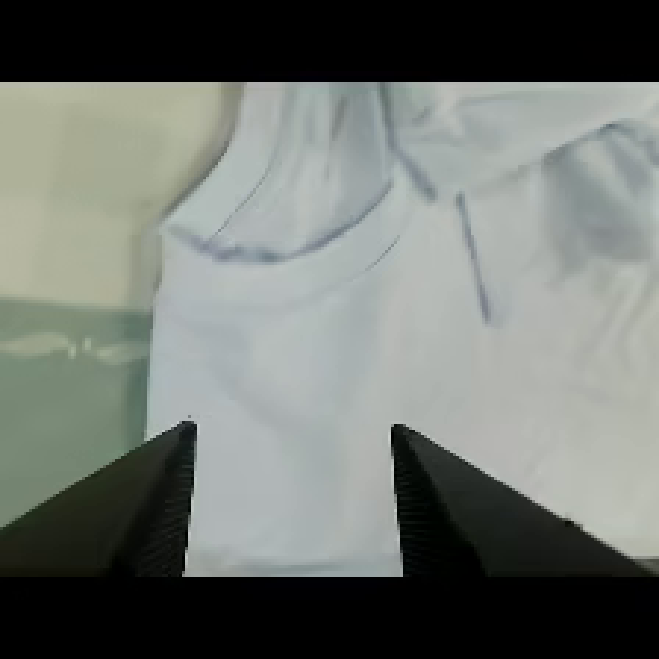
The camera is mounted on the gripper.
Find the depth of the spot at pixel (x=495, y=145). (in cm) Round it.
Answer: 37 cm.
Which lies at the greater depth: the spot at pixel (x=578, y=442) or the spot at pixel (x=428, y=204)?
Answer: The spot at pixel (x=578, y=442).
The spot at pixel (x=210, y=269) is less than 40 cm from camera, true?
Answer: Yes.
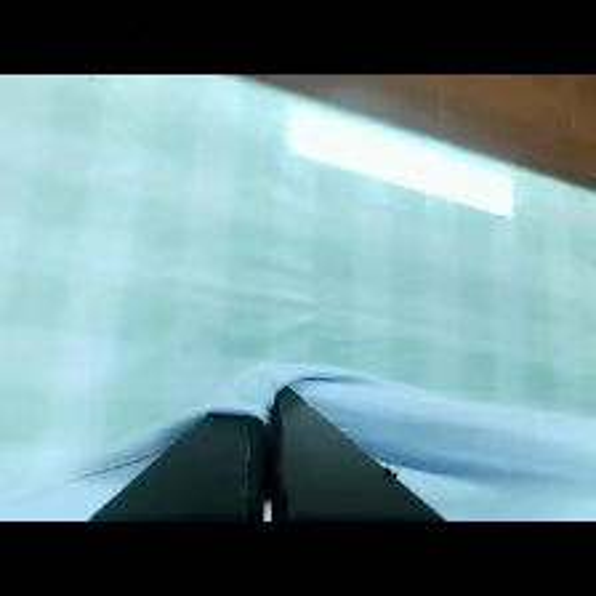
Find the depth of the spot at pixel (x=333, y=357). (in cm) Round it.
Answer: 52 cm.
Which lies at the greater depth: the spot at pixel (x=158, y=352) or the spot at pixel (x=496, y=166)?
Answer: The spot at pixel (x=496, y=166).
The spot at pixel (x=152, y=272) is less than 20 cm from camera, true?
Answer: No.
